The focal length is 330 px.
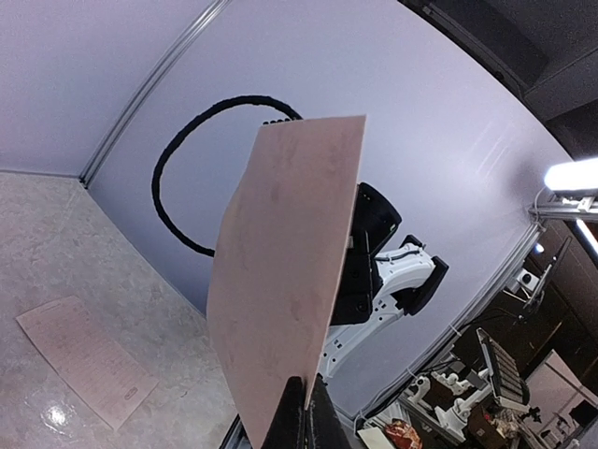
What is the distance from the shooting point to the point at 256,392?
117 millimetres

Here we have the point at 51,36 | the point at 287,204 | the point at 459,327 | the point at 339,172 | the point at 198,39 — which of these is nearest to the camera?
the point at 339,172

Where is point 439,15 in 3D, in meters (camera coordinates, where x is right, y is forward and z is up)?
(1.380, 2.608, 2.070)

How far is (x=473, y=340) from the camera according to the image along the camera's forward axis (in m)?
0.692

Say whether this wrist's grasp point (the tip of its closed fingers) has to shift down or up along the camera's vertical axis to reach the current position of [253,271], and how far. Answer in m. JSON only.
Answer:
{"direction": "up", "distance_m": 0.031}

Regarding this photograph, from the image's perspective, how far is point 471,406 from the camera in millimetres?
1101

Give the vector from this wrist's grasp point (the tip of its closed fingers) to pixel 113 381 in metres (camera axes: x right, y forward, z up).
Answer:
(-0.273, 0.298, -0.177)

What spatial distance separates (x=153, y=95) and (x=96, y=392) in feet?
2.474

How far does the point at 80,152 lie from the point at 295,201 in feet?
2.916

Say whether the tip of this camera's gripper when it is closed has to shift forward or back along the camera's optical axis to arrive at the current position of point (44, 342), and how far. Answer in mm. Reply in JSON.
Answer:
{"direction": "forward", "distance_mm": 249}

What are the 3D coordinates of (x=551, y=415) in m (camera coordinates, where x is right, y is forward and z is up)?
(3.106, 2.748, -2.349)

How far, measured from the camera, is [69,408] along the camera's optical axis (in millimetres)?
298

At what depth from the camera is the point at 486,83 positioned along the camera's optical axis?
69.7cm

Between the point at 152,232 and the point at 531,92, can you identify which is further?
the point at 531,92

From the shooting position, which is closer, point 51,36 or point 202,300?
point 51,36

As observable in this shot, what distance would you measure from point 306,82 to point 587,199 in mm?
689

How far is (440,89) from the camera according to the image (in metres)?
0.715

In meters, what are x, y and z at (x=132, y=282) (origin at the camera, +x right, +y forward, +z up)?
(-0.354, 0.630, -0.120)

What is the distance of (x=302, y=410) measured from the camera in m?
0.076

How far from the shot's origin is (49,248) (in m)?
0.494

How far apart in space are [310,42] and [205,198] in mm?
477

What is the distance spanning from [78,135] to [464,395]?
165.2cm

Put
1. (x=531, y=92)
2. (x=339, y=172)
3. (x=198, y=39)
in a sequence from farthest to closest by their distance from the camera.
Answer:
(x=531, y=92) > (x=198, y=39) > (x=339, y=172)

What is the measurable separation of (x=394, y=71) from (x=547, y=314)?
5503 mm

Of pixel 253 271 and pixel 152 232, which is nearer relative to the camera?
pixel 253 271

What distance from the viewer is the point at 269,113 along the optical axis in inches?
30.25

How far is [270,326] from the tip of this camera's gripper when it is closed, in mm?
27
